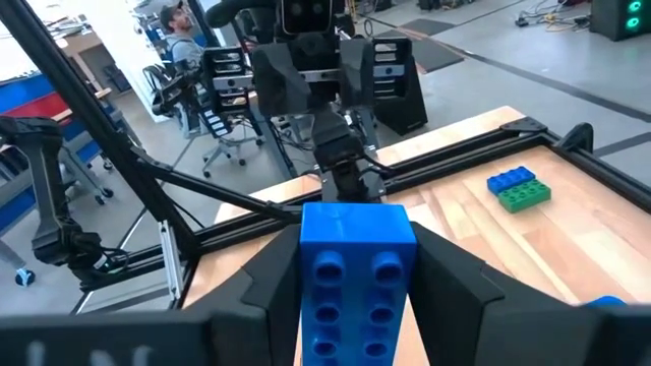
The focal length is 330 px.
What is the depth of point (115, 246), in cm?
264.2
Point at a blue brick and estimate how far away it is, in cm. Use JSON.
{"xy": [358, 238], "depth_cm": 9.0}
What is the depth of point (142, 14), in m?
4.672
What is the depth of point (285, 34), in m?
0.285
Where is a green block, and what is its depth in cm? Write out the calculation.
Pixel: (530, 193)
Opposite edges: (502, 205), (546, 187)
Apparent size = √((546 - 502)² + (205 - 187)²) = 48 px
Actual size ≈ 6.7 cm
Distance from the camera = focal length × actual size / apparent size = 330 × 6.7 / 48 = 46.1 cm
